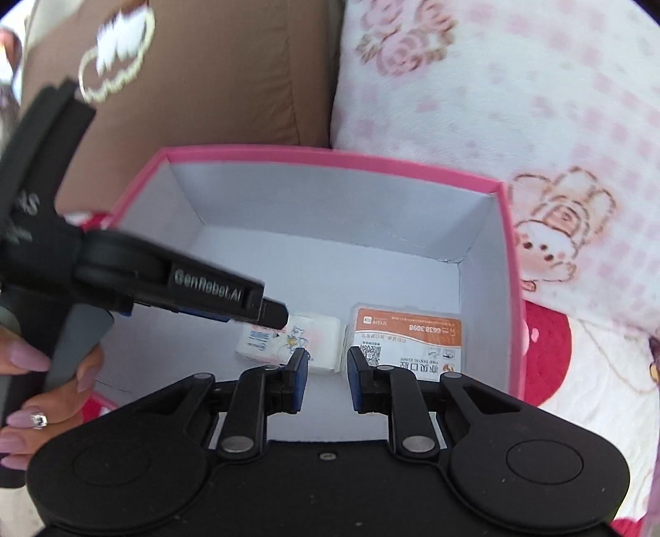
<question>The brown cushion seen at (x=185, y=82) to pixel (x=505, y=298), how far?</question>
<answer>The distance is about 28.0 cm.</answer>
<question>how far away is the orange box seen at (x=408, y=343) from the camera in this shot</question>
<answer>Its depth is about 21.2 cm.</answer>
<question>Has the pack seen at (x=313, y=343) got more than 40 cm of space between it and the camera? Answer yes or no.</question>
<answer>no</answer>
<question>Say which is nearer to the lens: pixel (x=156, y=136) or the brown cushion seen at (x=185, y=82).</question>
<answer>The brown cushion seen at (x=185, y=82).</answer>
